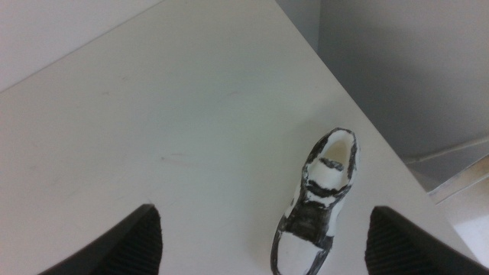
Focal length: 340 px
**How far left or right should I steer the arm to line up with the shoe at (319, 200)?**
6 centimeters right

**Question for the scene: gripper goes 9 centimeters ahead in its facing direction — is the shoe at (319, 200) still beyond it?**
Yes

